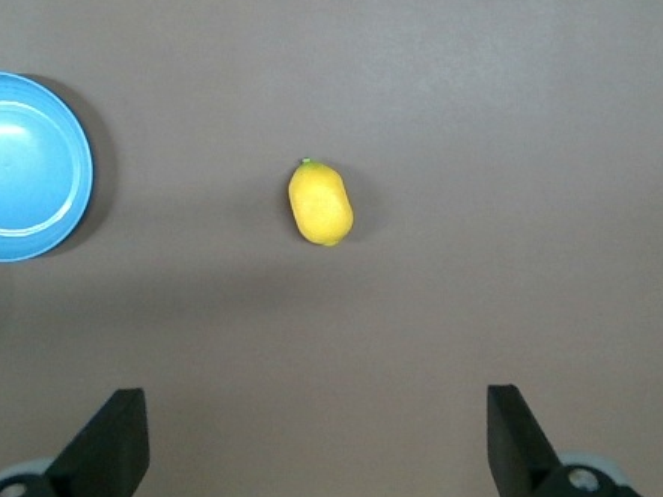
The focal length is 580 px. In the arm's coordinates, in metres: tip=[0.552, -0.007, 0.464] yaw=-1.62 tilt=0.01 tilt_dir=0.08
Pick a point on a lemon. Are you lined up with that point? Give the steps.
Lemon: at (321, 207)
Going straight down, the gripper lands at: (342, 199)
Offset right in the image ≈ -0.021 m
Offset up in the image ≈ -0.007 m
Image right, in the arm's axes = (cos(yaw), sin(yaw)) = (cos(-1.62), sin(-1.62)) = (-0.049, -0.999)
Image up, in the arm's axes = (-sin(yaw), cos(yaw)) = (0.999, -0.049)
Move = offset right * image right + offset up * image up = -0.021 * (-0.049, -0.999) + (-0.007) * (0.999, -0.049) = (-0.006, 0.021) m
Target = tip + move = (0.552, -0.007) + (-0.006, 0.021) = (0.546, 0.014) m
Length of the move = sqrt((-0.006)^2 + 0.021^2) = 0.022 m
Lined up (within 0.02 m)? 0.022 >= 0.02, so no
